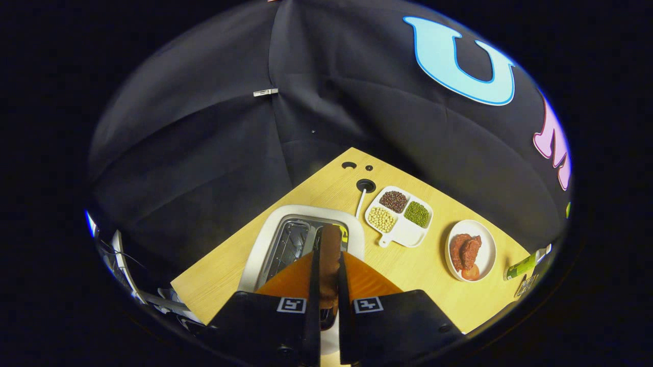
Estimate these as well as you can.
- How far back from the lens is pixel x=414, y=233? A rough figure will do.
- 34 cm
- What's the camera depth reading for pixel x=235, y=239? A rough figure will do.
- 33 cm
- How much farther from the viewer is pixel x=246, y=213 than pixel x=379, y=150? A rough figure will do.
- 22 cm
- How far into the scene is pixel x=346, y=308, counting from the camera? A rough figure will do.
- 7 cm
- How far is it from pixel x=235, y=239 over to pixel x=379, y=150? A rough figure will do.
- 55 cm
